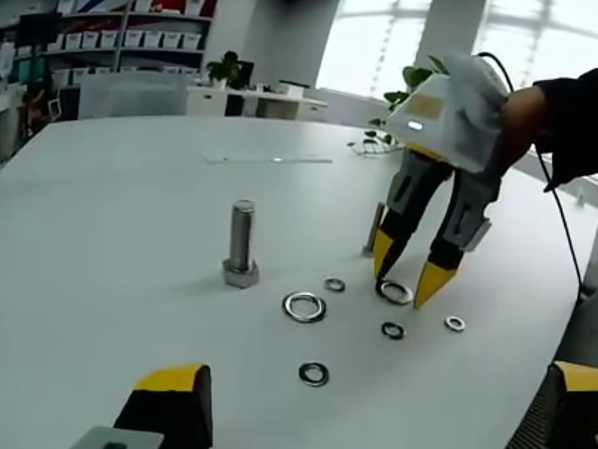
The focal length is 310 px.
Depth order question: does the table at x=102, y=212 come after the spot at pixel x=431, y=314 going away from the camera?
Yes
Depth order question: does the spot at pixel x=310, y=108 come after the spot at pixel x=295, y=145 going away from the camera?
Yes
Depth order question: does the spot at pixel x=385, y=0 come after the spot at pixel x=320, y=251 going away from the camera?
Yes
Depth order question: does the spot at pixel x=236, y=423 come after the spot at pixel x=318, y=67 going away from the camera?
No
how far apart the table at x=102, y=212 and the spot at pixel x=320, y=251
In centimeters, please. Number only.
27.2
